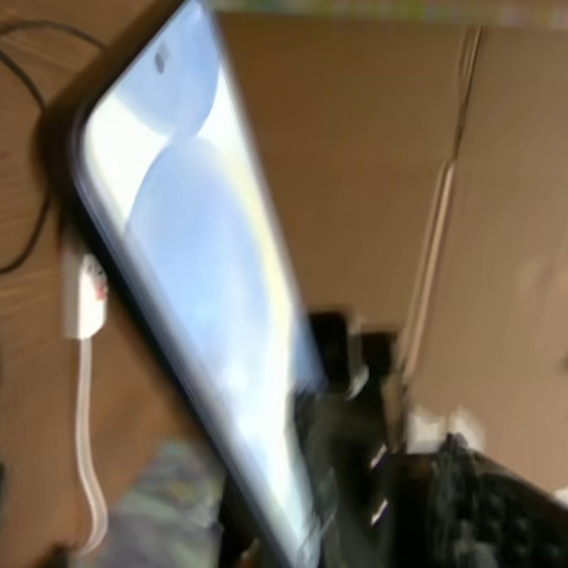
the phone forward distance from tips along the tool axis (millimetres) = 14
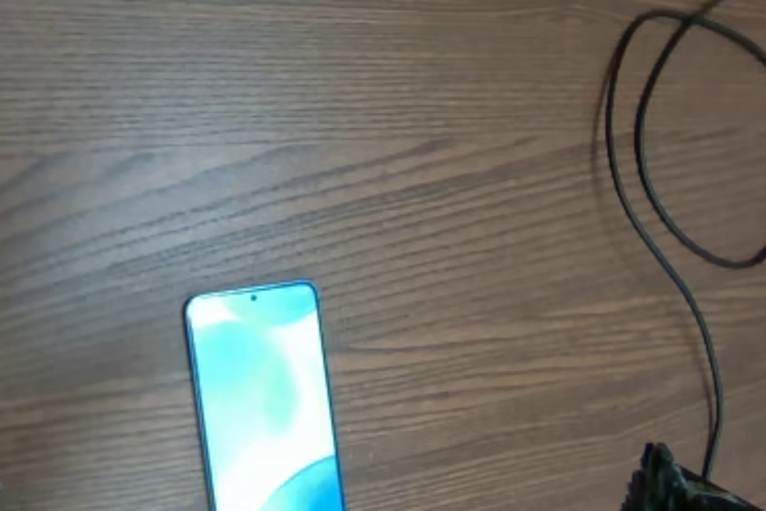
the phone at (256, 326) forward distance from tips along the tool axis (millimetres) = 243
